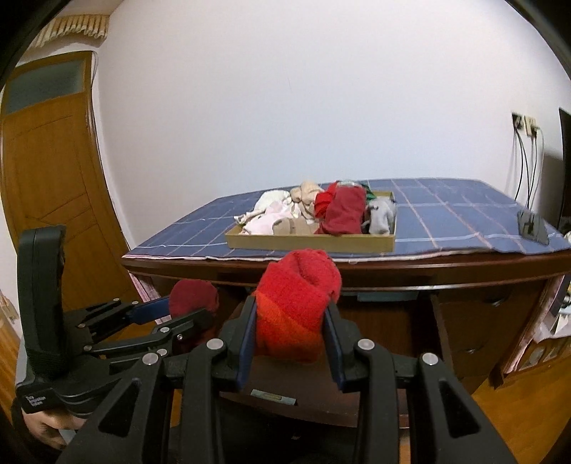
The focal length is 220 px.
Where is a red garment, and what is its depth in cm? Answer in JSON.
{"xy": [294, 292], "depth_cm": 10.6}
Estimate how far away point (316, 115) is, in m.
0.664
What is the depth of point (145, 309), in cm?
15.4
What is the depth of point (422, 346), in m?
0.270
